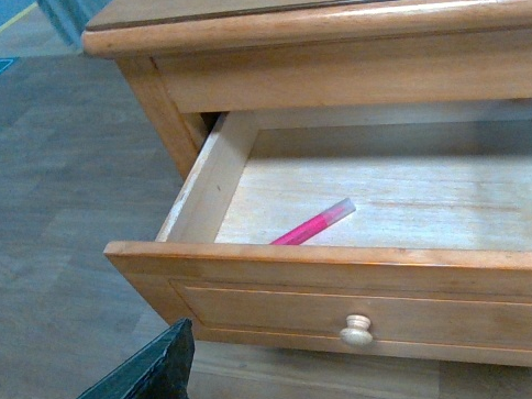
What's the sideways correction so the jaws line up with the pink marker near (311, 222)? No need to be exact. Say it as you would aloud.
left twenty-five millimetres
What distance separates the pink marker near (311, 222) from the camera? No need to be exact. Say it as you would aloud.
four hundred thirty-five millimetres
